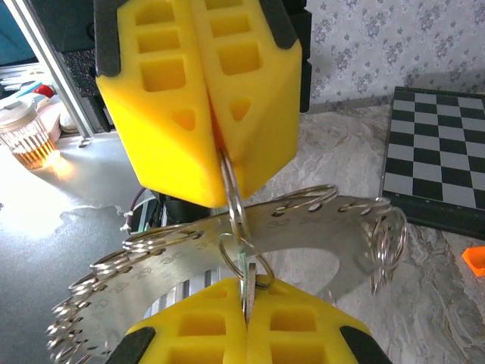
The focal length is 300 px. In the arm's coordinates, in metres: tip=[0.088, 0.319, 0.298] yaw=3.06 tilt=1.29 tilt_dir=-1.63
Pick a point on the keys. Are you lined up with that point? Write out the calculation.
Keys: at (248, 279)
Where the gripper would land if lowered straight down: (246, 294)
Offset right in the image ~ 0.001 m
Offset up in the image ~ -0.005 m (measured parallel to the ground, though from here the point appears above the landing spot)
Image right, in the arm's axes = (cos(yaw), sin(yaw)) = (cos(3.06), sin(3.06)) = (-0.997, 0.082)
Image up, in the arm's axes = (-sin(yaw), cos(yaw)) = (-0.082, -0.997)
Move = offset right * image right + offset up * image up = 0.001 * (-0.997, 0.082) + (-0.005) * (-0.082, -0.997) = (-0.001, 0.005) m
Target = tip + move = (0.088, 0.319) + (-0.001, 0.005) = (0.087, 0.324) m
Distance to move = sqrt((-0.001)**2 + 0.005**2) = 0.005 m
Lined up (within 0.02 m)? 0.005 < 0.02, so yes
